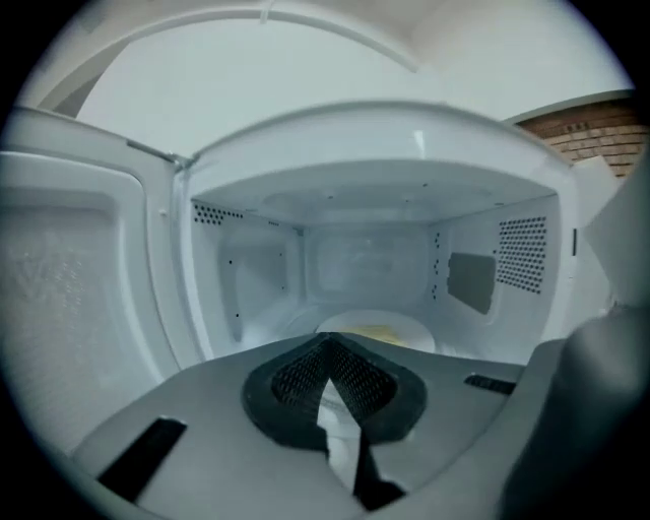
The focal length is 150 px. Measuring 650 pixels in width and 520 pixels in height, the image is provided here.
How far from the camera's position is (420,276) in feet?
1.096

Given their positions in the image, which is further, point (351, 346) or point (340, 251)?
point (340, 251)

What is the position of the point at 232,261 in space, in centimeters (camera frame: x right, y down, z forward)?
(-9.8, 0.3, 14.6)

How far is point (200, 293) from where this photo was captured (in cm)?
9.8

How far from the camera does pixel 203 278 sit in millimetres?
103

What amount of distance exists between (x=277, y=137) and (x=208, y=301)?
13.1cm

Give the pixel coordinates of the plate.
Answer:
[375, 329]

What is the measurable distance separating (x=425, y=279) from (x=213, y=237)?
0.408 m

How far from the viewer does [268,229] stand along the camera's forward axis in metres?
0.223

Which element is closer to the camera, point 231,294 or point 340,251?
point 231,294

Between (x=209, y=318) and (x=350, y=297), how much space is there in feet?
1.012

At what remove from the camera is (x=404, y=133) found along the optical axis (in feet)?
0.203

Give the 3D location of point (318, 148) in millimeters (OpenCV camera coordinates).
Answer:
(-4, -59, 71)

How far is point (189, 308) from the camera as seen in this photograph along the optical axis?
0.089 meters

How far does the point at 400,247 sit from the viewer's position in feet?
1.091

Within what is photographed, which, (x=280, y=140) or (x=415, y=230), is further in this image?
(x=415, y=230)

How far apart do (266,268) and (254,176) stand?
0.544 ft

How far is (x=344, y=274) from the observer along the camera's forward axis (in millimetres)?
361
